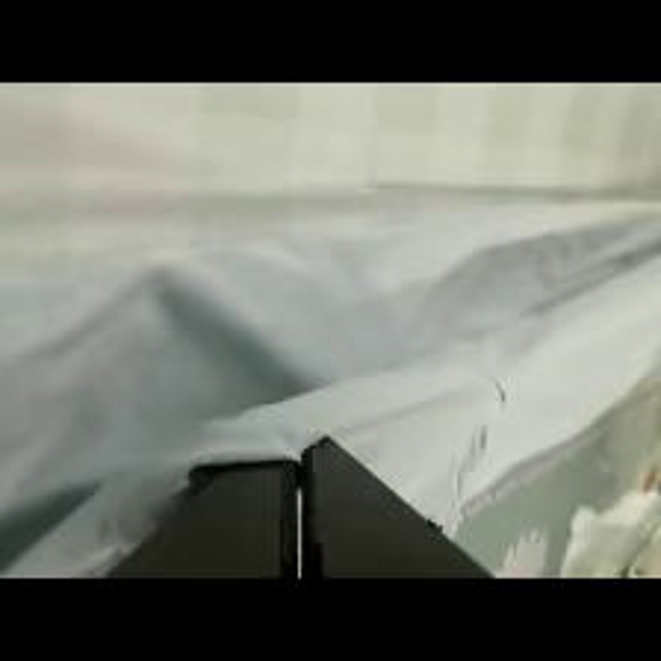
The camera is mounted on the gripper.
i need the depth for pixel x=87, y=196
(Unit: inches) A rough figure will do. 7
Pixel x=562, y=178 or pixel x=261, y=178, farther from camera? pixel x=562, y=178
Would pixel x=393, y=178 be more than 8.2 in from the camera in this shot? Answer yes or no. yes
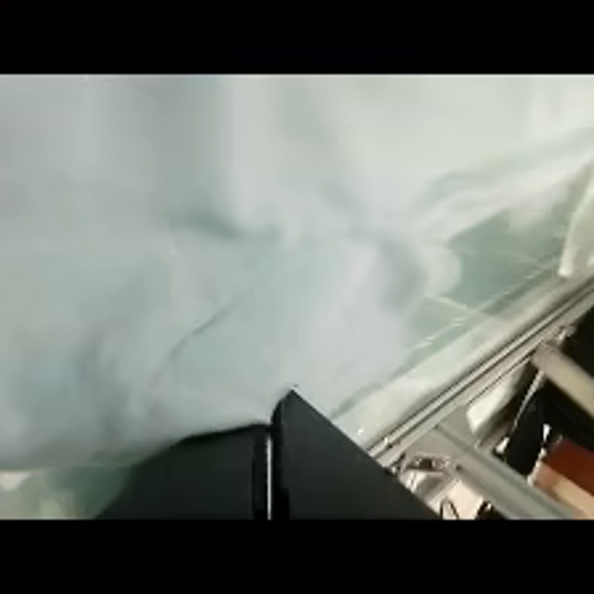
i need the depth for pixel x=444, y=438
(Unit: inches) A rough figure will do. 20
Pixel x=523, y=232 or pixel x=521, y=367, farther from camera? pixel x=521, y=367
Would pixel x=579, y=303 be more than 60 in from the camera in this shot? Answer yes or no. no
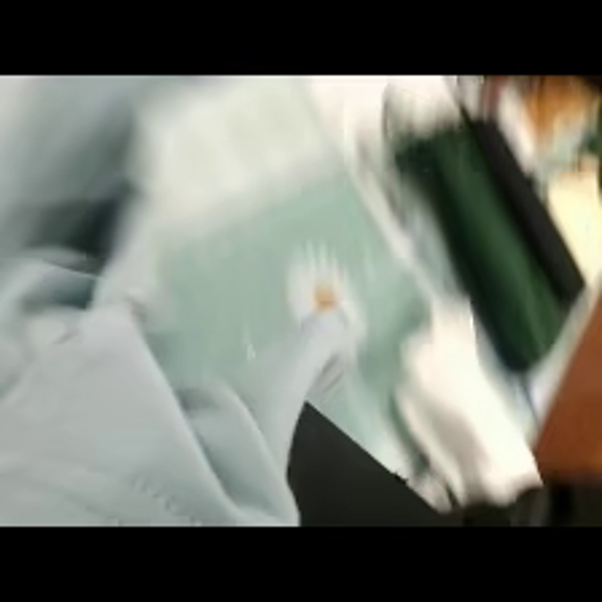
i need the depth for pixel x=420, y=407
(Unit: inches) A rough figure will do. 29
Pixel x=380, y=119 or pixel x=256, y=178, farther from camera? pixel x=380, y=119
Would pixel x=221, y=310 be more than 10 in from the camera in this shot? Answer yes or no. yes
